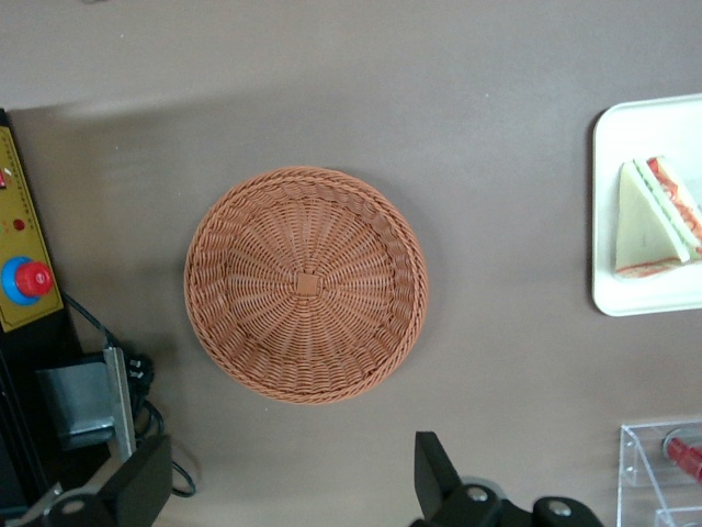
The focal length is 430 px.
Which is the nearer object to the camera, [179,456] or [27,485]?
[27,485]

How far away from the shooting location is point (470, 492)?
4.10 inches

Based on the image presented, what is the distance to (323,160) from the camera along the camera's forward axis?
0.528 meters

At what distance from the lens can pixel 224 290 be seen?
547mm

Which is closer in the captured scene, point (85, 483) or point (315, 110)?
point (315, 110)

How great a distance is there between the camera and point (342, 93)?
0.512 metres

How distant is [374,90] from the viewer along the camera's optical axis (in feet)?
1.675

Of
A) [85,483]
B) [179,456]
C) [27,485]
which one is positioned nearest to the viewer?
[27,485]

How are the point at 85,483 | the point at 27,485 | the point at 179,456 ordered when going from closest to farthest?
the point at 27,485 < the point at 85,483 < the point at 179,456

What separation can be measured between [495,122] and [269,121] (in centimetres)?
27.6

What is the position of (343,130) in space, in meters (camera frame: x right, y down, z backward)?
(-0.013, -0.170, -0.521)

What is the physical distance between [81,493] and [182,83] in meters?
0.515

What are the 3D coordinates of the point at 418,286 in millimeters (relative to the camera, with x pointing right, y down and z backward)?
(76, 20, -502)

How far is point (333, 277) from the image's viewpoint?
0.544 meters

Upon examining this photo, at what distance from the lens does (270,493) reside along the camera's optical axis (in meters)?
0.632

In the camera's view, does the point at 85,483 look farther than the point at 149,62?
Yes

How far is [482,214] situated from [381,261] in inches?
5.57

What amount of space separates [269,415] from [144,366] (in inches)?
7.25

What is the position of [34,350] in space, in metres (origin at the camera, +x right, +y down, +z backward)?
(-0.384, 0.098, -0.508)

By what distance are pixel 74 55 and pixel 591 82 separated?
0.621 meters

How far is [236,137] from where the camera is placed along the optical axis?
525mm

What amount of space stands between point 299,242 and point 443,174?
0.198m

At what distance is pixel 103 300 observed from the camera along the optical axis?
0.573 m
